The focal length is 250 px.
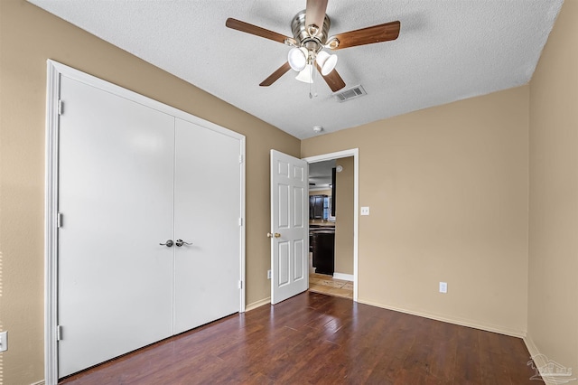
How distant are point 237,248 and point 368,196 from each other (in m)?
1.91

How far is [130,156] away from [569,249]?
3140mm

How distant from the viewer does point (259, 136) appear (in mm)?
3422

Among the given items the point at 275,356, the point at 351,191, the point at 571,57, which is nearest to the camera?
the point at 571,57

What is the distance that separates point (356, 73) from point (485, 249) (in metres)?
2.28

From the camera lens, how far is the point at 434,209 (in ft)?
9.68

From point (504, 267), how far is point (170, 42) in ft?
12.2

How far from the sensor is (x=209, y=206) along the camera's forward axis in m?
2.71

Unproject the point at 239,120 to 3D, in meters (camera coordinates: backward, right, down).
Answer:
(-3.13, -0.62, -0.91)

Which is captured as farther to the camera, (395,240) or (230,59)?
(395,240)

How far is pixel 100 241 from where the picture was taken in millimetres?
1913

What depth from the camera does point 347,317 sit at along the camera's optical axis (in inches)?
115

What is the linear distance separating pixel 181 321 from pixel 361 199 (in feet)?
8.65

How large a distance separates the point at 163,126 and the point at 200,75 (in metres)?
0.61

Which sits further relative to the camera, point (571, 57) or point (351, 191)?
point (351, 191)

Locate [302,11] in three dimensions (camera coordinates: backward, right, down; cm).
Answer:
(-159, 9, -117)

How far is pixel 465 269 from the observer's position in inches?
107

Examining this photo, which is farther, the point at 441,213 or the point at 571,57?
the point at 441,213

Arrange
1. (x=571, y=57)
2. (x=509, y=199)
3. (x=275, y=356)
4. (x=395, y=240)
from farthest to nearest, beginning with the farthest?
(x=395, y=240)
(x=509, y=199)
(x=275, y=356)
(x=571, y=57)

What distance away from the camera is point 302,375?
72.6 inches

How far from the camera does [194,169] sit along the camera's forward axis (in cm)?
258

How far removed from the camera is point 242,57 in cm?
209

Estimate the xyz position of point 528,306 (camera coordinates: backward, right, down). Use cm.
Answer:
(-236, 229, 109)
